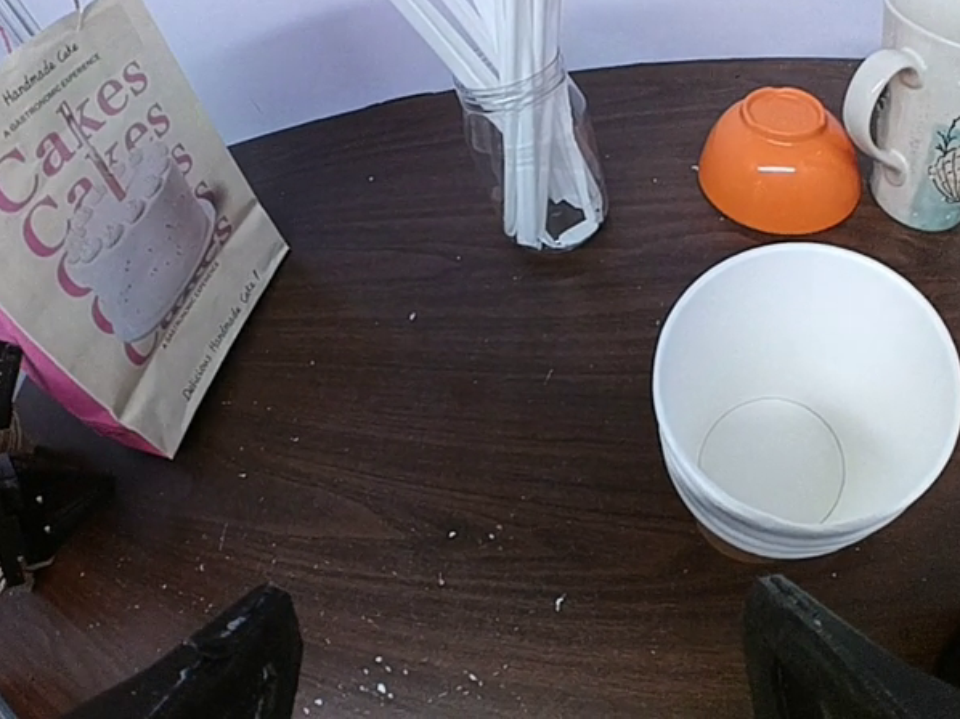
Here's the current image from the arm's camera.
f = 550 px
1. left or right: which way must the orange bowl at (781, 174) shift to be centred horizontally in the frame? Return JSON.
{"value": "left"}
2. Say the robot moves its gripper 100 mm forward in the direction it's pointing. Would the fingertips end up past where they'd be level with the cup? Return JSON.
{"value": false}
3. To avoid the cup, does the gripper go right or left? Return JSON.
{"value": "left"}
4. If the gripper were moved 500 mm forward, would its fingertips stop short of the orange bowl at (781, 174)? Return JSON.
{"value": false}
